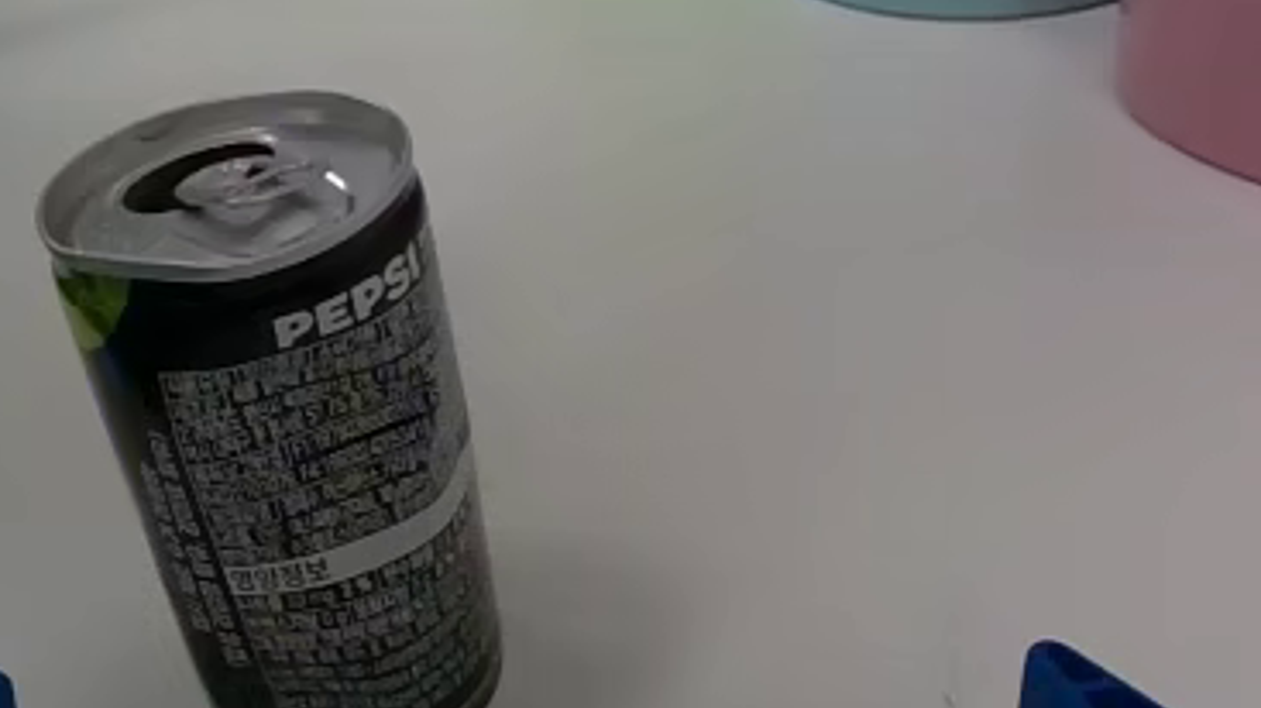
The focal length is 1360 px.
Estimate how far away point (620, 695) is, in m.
0.234
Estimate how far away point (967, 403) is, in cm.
29.0
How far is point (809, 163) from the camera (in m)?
0.388
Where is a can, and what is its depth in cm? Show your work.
Position in the image: (286, 445)
Endpoints: (129, 482), (466, 398)
Size in pixels = sqrt((466 - 129)^2 + (482 - 398)^2) = 347 px
Actual size ≈ 5.1 cm
Distance from the camera = focal length * actual size / size in pixels = 1360 * 5.1 / 347 = 20.0 cm
